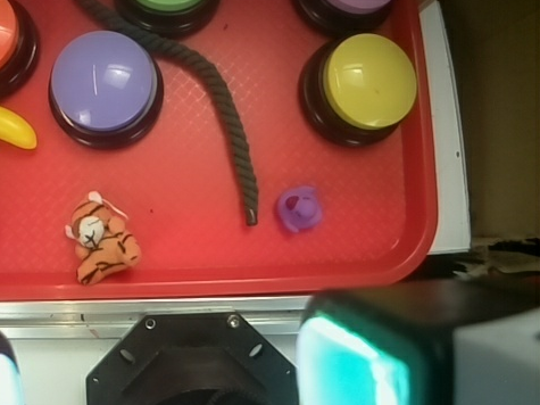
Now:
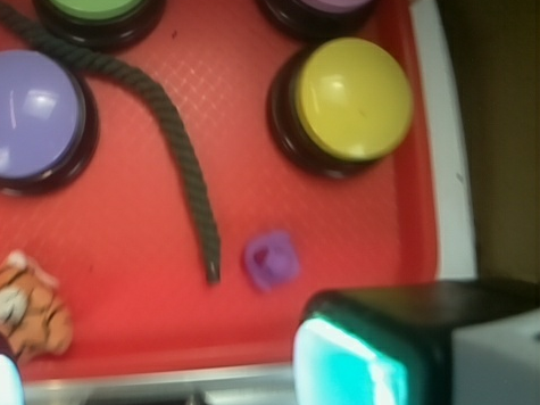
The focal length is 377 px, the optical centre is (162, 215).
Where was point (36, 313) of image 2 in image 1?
[112, 236]
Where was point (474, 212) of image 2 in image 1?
[469, 183]
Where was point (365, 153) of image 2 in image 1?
[378, 124]
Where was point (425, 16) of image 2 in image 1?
[431, 20]
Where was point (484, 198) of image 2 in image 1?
[478, 171]
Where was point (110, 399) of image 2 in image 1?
[164, 317]
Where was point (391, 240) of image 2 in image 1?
[398, 201]
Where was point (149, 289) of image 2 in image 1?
[198, 229]
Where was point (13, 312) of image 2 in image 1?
[94, 235]
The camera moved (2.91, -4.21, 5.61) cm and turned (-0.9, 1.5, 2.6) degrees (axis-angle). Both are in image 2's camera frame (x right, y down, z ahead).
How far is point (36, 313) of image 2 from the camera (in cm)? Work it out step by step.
Match in image 1: (112, 236)
Lens distortion: small
With the camera's turn undone = (112, 236) rotated by (0.9, -1.5, -2.6) degrees = (103, 233)
Parallax in y = 233 - 313 = -80 px
Pixels from centre = 233 - 215 = 18 px
Depth = (focal length * move down - pixels from centre * move ahead) / parallax = (377 * (-4.21) - 18 * 5.61) / (-80) = (-1587.17 - 100.98) / (-80) = -1688.15 / (-80) = 21.1 cm
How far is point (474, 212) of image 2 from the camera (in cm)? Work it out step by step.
Match in image 1: (469, 183)
Lens distortion: too large to triangulate
Depth: about 25.5 cm
